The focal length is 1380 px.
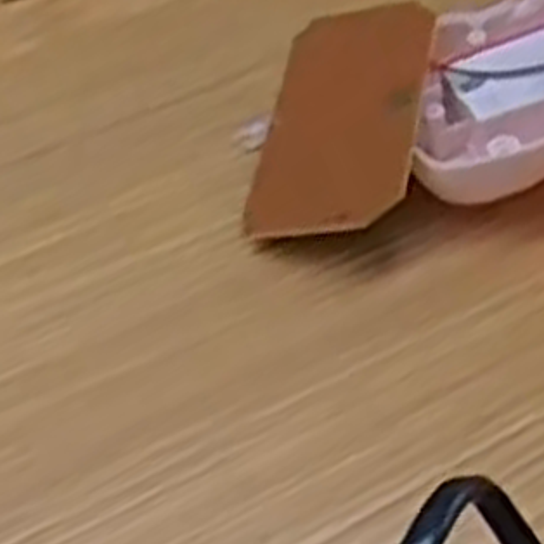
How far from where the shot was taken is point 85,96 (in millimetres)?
348

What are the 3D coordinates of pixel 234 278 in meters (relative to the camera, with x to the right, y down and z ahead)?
(-0.008, 0.001, 0.306)

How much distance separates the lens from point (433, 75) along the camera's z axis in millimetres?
328

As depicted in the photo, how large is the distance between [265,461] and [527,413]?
0.180ft

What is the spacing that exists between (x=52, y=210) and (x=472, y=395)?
0.105 metres

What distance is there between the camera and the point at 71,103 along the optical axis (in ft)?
1.135

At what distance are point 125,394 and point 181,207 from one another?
57 mm

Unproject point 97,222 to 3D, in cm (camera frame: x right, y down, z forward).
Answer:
(-4.0, -1.1, 31.8)

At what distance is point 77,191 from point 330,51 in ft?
0.234

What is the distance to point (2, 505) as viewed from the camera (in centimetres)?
25.9

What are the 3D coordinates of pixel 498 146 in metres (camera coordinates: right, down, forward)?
(0.051, -0.028, 0.316)

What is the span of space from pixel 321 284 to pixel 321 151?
0.032m

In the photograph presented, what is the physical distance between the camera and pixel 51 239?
312mm

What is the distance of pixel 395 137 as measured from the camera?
1.017 feet

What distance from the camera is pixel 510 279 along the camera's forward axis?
1.012 ft

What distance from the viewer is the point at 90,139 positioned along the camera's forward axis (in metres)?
0.337

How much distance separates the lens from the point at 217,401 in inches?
11.12
